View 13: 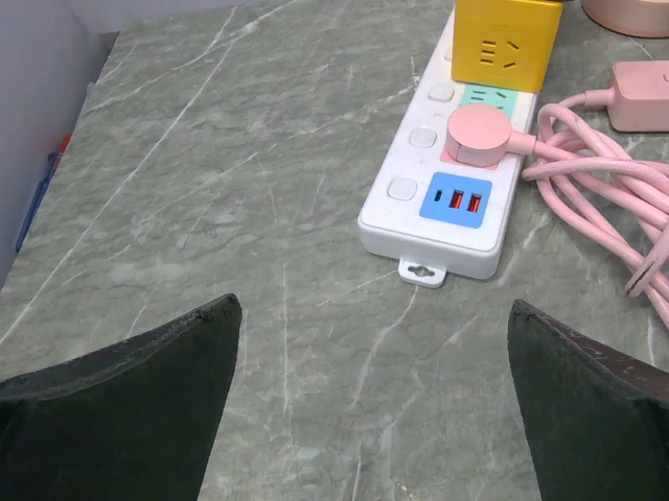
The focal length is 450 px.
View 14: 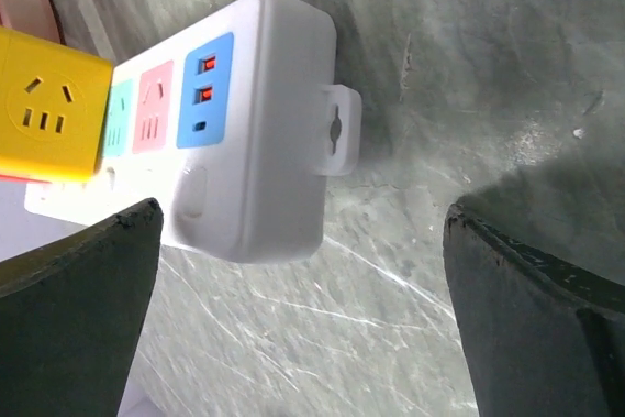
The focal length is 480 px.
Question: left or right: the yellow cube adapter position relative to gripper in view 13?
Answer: right

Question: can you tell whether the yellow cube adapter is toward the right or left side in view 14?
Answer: left

